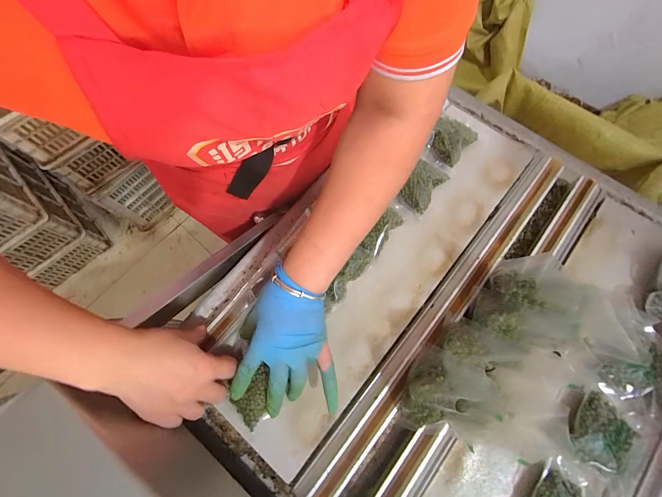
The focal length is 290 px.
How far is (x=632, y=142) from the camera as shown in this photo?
61.8 cm

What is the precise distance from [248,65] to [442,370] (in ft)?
1.115

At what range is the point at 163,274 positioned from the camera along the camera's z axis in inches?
50.59

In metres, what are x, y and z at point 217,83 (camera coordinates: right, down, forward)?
(-0.069, -0.101, 0.179)

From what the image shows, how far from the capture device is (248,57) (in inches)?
6.70

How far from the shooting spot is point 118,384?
26.0 cm

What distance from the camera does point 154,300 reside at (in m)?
1.257

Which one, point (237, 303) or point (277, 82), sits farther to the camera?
point (237, 303)

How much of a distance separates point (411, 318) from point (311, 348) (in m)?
0.157

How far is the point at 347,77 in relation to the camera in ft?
0.690

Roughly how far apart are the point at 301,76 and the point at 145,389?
0.302 metres

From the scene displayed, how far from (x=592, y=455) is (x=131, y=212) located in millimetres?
1467

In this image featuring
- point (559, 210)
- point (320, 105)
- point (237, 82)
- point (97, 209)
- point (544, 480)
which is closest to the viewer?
point (237, 82)

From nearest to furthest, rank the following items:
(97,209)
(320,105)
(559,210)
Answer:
1. (320,105)
2. (559,210)
3. (97,209)

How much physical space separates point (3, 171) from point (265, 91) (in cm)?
139.9

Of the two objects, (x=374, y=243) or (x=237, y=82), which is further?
(x=374, y=243)

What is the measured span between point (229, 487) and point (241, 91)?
396 mm

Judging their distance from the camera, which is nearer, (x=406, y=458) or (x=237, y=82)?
(x=237, y=82)

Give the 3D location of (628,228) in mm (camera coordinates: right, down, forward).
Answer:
(466, -30, 457)

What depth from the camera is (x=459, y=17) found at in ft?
0.682

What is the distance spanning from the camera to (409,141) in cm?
26.2

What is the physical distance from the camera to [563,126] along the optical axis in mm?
680

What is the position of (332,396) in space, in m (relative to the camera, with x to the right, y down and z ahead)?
(0.002, 0.167, 0.329)
